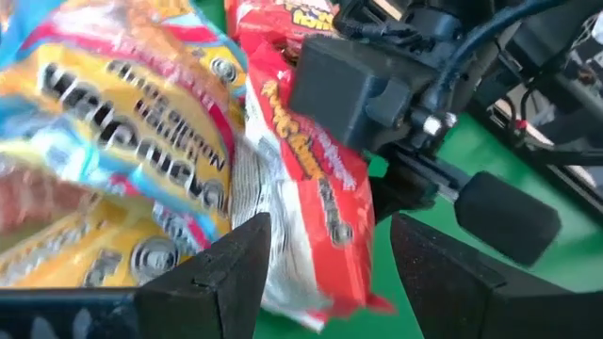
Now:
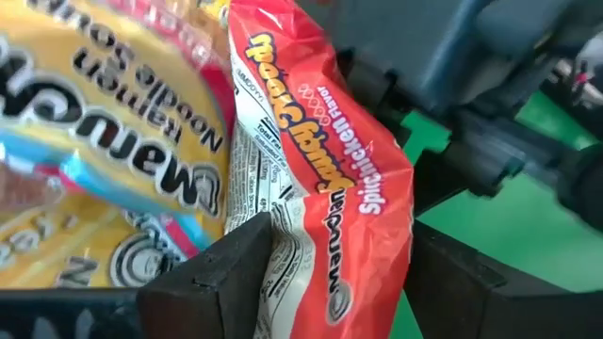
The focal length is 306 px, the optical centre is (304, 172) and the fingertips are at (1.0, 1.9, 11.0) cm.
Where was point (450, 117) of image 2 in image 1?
[382, 156]
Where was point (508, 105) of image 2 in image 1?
[416, 149]
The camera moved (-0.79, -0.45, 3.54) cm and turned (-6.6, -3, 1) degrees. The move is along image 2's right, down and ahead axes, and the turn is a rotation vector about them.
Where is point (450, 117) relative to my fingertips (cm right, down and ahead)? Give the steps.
Match in image 1: (382, 156)
Lens distortion: small
With the camera's turn undone = (382, 156) rotated by (6.6, 3, -1) degrees = (400, 118)
Disparity in x = 400 - 450 = -50 px
Pixels from centre = 400 - 304 = 96 px
Depth = (focal length * move right - pixels from centre * move ahead) / disparity = (306 * (-0.79) - 96 * 3.54) / (-50) = (-241.74 - 339.84) / (-50) = -581.58 / (-50) = 11.6 cm
Right of the camera = (x - centre x) * depth / focal length = (450 - 304) * 11.6 / 306 = 5.5 cm
Down from the camera = (y - centre y) * depth / focal length = (117 - 172) * 11.6 / 306 = -2.1 cm
From the fingertips = (right, down, depth) - fingertips = (5.5, -2.1, 11.6) - (1.0, 1.9, 11.0) = (4.5, -4.0, 0.6) cm
Is that point where the fingertips would close? no
